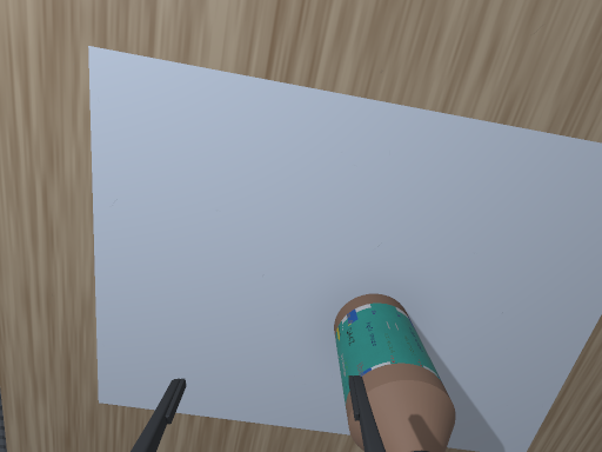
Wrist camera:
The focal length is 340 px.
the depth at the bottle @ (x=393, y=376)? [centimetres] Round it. about 21 centimeters
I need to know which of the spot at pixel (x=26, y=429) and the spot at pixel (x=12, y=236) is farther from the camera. the spot at pixel (x=26, y=429)
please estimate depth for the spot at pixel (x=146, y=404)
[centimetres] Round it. about 34 centimeters
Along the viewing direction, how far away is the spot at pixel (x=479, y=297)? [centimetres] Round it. about 30 centimeters
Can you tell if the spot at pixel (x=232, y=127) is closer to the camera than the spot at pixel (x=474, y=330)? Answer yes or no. yes
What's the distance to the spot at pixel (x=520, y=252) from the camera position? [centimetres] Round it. about 28 centimeters
